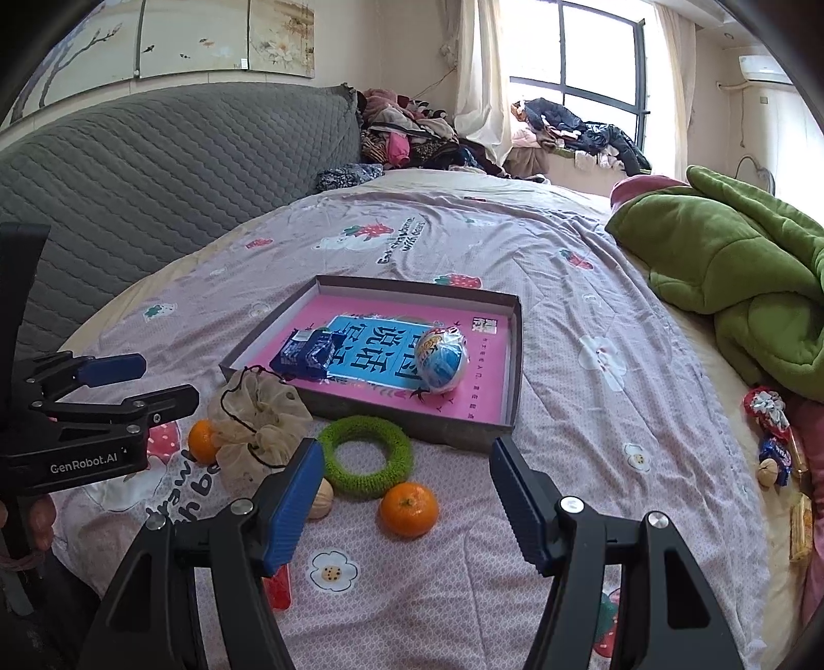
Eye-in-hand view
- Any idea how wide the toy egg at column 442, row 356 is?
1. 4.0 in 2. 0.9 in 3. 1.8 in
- 3
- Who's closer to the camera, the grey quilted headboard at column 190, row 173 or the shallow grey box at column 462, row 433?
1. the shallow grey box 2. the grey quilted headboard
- 1
